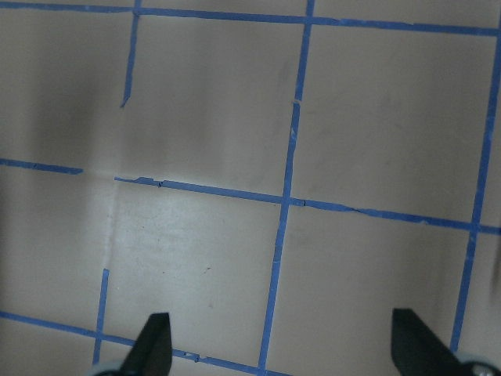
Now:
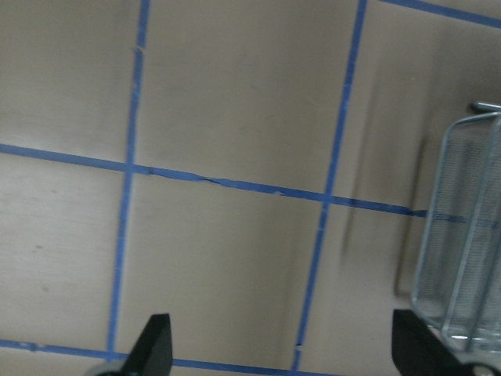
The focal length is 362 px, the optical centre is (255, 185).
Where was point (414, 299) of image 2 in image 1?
out of view
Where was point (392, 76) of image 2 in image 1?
out of view
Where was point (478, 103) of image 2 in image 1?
out of view
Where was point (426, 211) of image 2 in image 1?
out of view
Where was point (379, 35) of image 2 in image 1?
out of view
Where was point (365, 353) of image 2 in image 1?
out of view
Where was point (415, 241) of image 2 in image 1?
out of view
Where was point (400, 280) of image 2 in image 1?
out of view
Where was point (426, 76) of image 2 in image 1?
out of view
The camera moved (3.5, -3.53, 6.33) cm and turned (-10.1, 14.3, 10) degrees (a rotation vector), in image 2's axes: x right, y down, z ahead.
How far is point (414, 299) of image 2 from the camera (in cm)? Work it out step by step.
Match in image 1: out of view, so can't triangulate
Depth ≈ 47.5 cm
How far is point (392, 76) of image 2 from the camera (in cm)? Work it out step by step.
Match in image 1: out of view, so can't triangulate
Depth ≈ 43.0 cm
